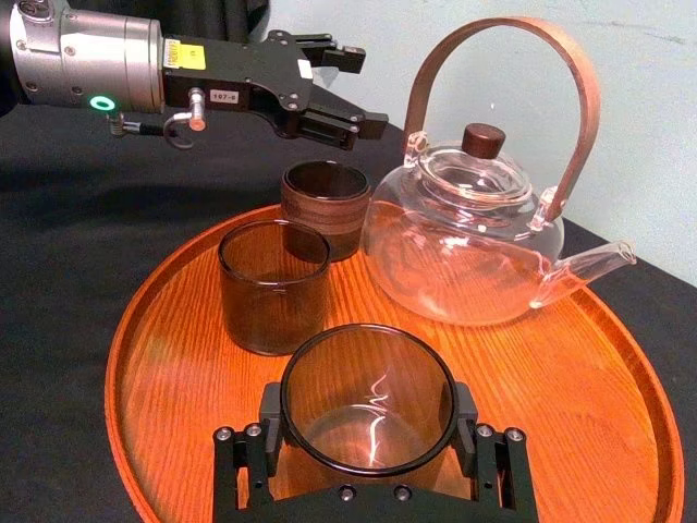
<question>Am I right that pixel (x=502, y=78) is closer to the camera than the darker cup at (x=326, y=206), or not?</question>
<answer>No.</answer>
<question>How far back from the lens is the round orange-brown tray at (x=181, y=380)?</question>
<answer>241 mm.</answer>
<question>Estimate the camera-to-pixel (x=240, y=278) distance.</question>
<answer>229 mm.</answer>
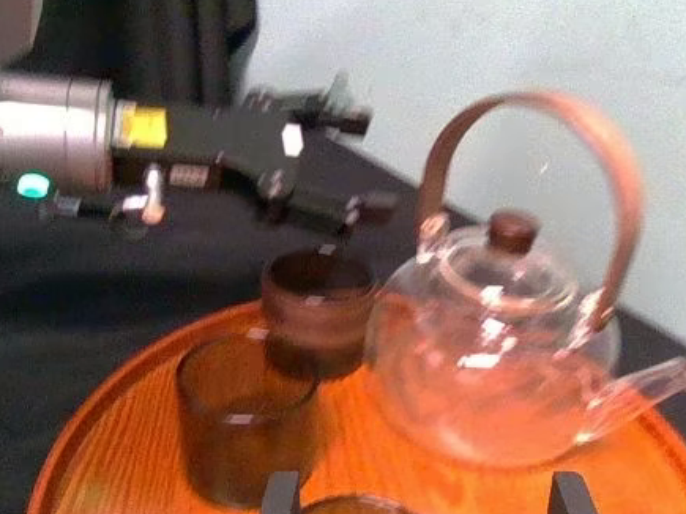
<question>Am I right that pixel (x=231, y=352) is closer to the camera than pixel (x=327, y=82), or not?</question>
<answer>Yes.</answer>
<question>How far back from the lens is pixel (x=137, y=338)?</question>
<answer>414 mm.</answer>
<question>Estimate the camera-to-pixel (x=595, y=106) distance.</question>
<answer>503 mm.</answer>
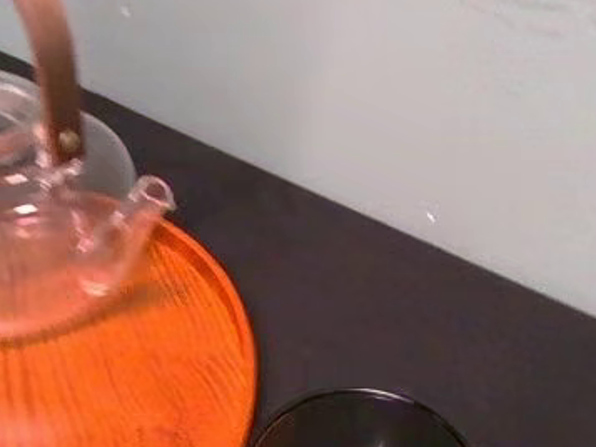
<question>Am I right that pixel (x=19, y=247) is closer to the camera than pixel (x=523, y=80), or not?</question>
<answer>Yes.</answer>
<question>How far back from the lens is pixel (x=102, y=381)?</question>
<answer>296 mm.</answer>
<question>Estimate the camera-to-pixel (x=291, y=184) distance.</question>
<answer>478 mm.</answer>
